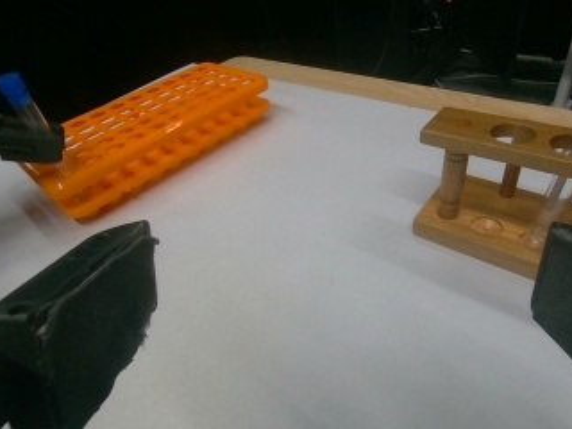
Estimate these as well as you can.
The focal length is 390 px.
**Question:** Report the depth difference of the surface at (522, 215) with respect to the surface at (562, 308).
**Answer:** about 17.6 cm

**Question:** For this image, is the camera closer to the surface at (136, 104) or not, when compared with the surface at (522, 308)? Yes or no?
**Answer:** no

**Question:** how far away is the surface at (52, 77) from the camera in this shot
**Answer:** about 98.9 cm

**Question:** please estimate depth for the surface at (84, 256)
**Answer:** about 7.3 cm

**Question:** So how far is the surface at (84, 256) from the surface at (372, 134)?
**Answer:** about 35.3 cm

